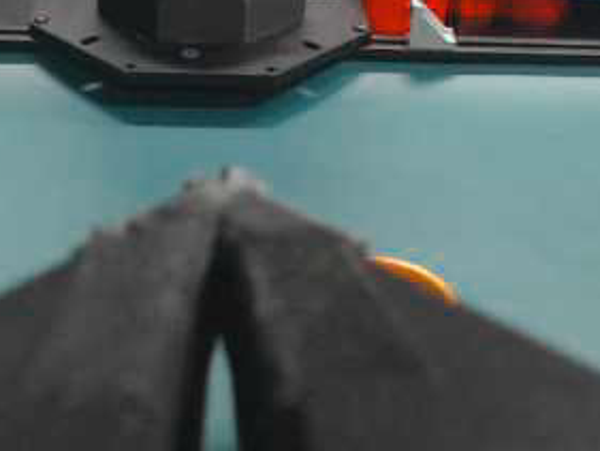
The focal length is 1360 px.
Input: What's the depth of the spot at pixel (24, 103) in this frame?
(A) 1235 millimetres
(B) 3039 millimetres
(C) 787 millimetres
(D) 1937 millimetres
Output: C
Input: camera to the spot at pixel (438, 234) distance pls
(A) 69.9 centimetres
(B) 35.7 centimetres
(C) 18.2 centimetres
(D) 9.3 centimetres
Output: A
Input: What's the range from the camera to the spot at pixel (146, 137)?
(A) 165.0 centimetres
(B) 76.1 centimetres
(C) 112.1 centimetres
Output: B
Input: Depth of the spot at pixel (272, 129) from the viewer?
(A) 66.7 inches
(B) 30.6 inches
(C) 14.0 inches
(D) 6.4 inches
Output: B
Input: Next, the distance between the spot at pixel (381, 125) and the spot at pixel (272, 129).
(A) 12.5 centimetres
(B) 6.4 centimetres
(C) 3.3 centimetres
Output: B
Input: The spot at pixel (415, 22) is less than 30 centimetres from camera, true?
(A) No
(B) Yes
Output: A
